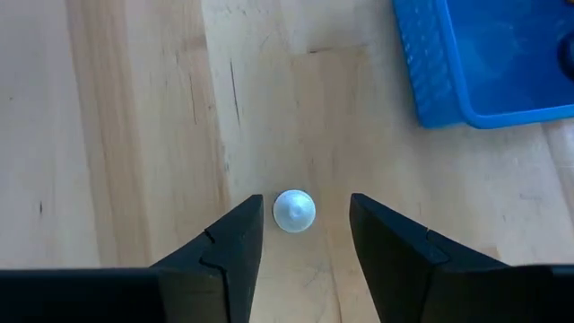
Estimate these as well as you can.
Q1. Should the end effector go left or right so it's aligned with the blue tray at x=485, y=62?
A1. right

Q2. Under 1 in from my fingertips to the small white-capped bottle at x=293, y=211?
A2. Yes

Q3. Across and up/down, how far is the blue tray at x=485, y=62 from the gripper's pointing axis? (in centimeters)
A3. right 10.4 and up 5.1

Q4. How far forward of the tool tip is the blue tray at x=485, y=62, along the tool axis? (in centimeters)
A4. 7.9

